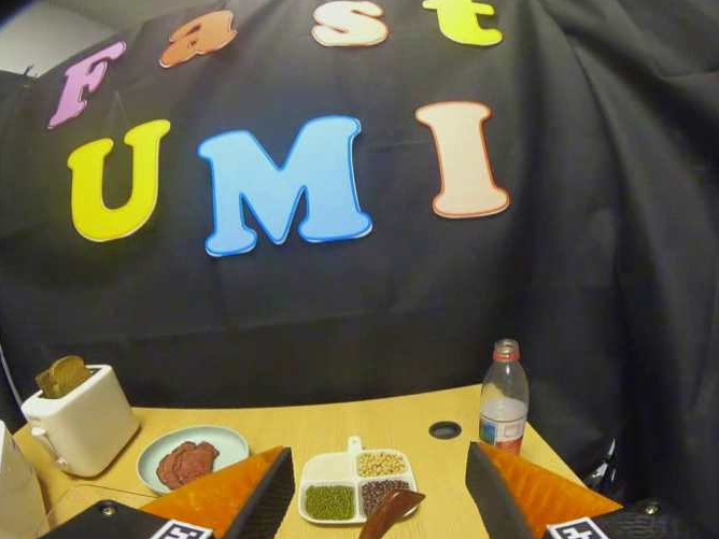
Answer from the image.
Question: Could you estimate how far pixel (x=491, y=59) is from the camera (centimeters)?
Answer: 65.4

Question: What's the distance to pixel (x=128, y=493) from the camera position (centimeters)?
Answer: 34.7

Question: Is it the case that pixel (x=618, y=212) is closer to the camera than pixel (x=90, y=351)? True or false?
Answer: true

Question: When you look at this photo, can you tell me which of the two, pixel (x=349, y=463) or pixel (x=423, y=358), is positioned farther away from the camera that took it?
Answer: pixel (x=423, y=358)

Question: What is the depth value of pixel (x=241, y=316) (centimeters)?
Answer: 70.9

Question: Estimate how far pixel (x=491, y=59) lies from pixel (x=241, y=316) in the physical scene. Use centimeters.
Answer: 90.7

